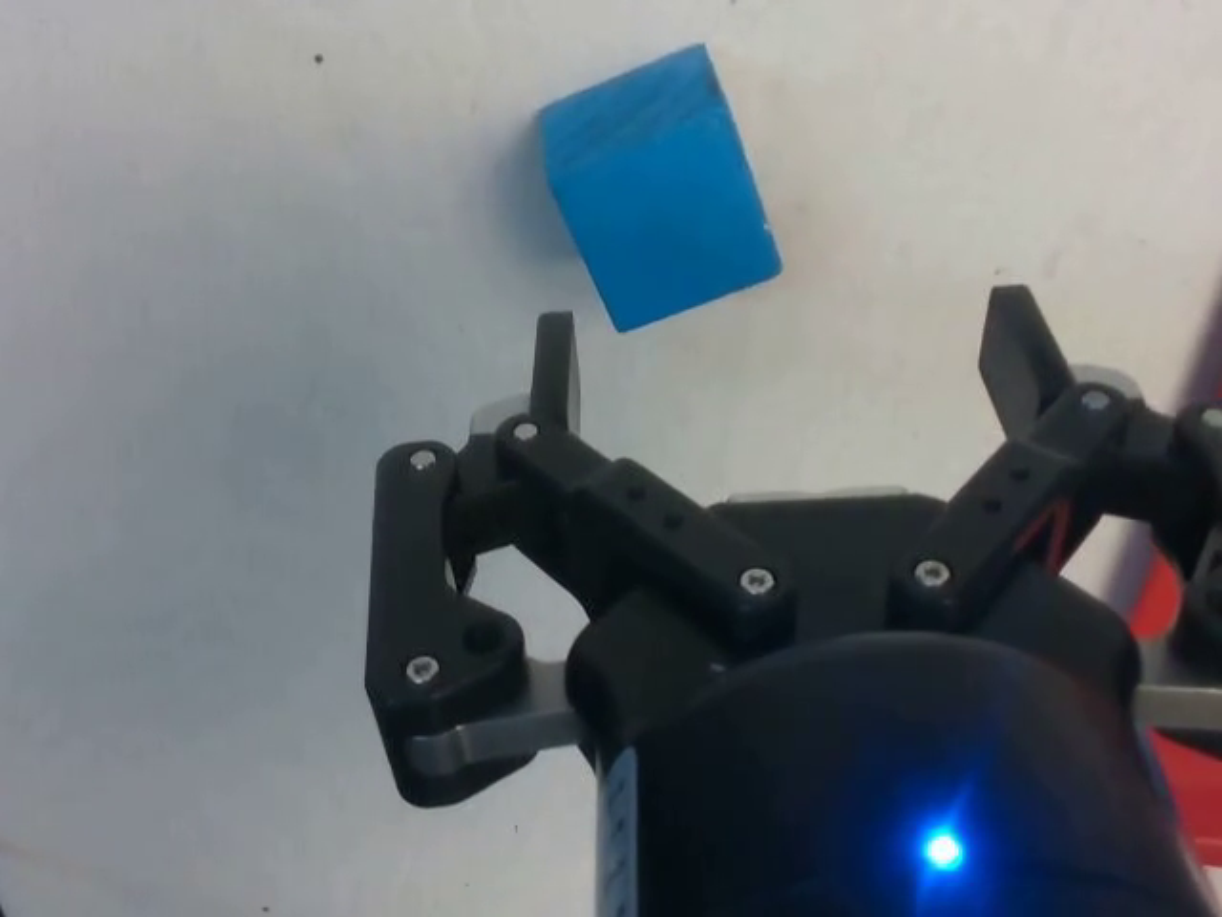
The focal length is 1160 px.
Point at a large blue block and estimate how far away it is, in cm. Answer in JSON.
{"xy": [652, 182], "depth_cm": 29.4}
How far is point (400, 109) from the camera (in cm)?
33.0
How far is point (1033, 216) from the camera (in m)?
0.360
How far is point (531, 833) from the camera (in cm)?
53.8
